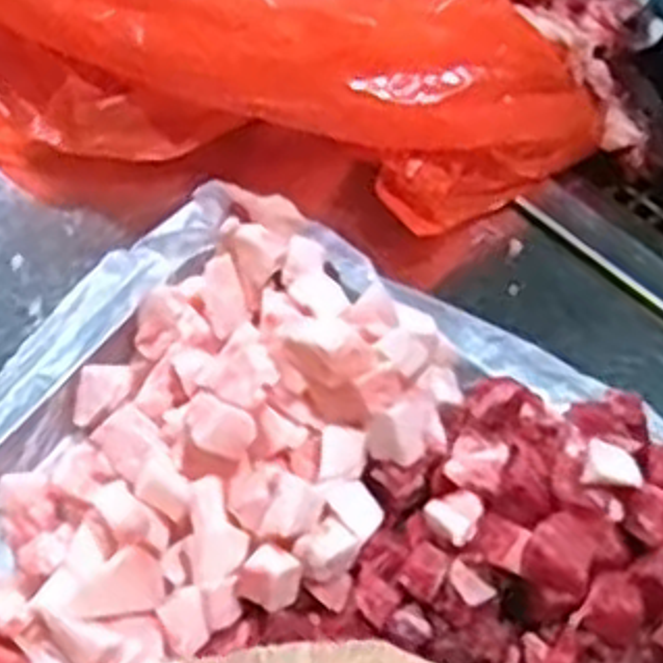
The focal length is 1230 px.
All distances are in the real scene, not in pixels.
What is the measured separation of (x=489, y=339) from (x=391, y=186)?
7.1 centimetres

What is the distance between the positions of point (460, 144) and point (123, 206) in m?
0.15

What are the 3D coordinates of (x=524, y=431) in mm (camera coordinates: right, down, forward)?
(59, 30, 385)

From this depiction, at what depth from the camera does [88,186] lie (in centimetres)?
50.7

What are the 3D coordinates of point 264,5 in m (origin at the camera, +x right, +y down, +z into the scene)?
(-0.024, -0.117, 0.434)

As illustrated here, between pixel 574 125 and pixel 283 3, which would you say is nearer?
pixel 283 3

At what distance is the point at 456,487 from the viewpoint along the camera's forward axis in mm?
373

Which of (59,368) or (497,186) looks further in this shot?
(497,186)

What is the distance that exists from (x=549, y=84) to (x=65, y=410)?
21.7cm

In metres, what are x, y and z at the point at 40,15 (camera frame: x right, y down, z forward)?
(-0.112, -0.122, 0.465)

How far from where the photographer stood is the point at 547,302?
1.524ft

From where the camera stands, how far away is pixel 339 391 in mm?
382

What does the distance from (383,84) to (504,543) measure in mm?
172

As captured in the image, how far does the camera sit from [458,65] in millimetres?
448

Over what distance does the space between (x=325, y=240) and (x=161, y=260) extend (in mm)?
60

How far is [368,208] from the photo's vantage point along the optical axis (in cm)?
49.0

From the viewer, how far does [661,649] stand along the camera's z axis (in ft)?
1.17

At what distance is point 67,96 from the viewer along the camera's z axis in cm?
46.6

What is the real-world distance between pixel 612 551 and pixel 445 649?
0.183 feet

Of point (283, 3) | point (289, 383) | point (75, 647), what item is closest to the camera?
point (75, 647)

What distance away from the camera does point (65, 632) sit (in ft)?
1.15

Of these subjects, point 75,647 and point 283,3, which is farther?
point 283,3

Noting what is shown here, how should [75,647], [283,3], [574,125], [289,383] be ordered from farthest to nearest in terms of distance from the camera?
[574,125], [283,3], [289,383], [75,647]
